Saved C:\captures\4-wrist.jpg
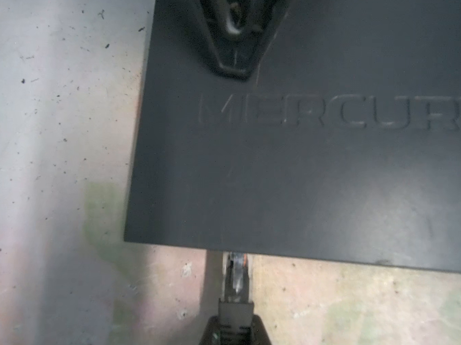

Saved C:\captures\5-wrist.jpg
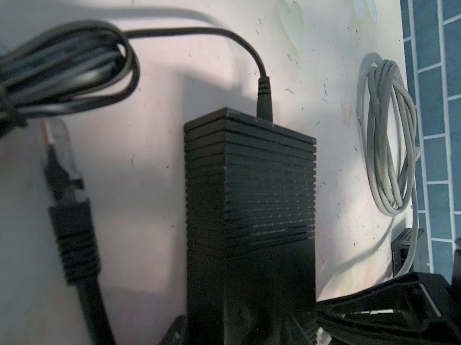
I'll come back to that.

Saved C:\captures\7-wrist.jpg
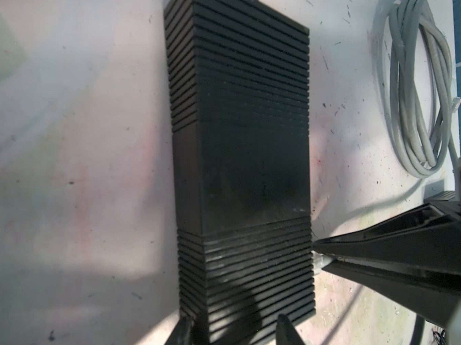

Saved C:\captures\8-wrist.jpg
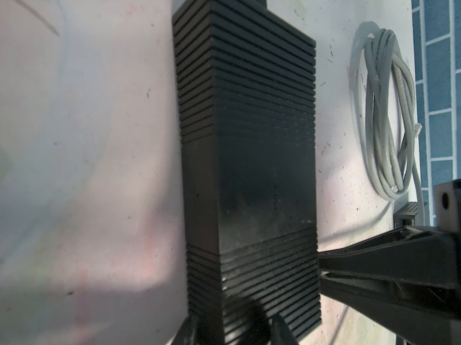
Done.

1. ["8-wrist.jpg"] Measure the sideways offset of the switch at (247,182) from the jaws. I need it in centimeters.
right by 0.7 cm
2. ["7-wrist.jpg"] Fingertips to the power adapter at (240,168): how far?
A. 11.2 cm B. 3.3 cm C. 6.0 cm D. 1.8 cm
C. 6.0 cm
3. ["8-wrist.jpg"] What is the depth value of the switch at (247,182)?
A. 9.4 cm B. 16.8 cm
A. 9.4 cm
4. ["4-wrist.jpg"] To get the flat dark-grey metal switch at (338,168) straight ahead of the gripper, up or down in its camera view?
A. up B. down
A. up
